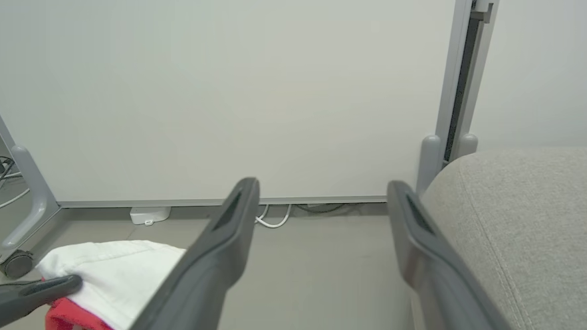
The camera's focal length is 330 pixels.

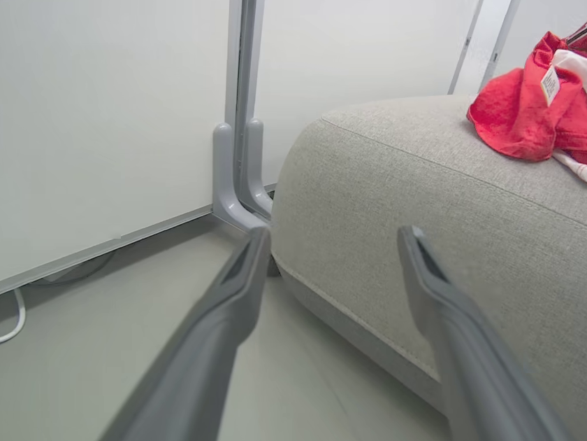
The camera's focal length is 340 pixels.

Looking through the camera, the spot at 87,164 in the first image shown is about 80.1 cm away.
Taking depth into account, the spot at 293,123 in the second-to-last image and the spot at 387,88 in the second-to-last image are 20.3 cm apart.
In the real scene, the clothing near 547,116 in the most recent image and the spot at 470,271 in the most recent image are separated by 16.6 cm, point to point.
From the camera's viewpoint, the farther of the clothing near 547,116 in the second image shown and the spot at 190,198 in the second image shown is the spot at 190,198 in the second image shown.
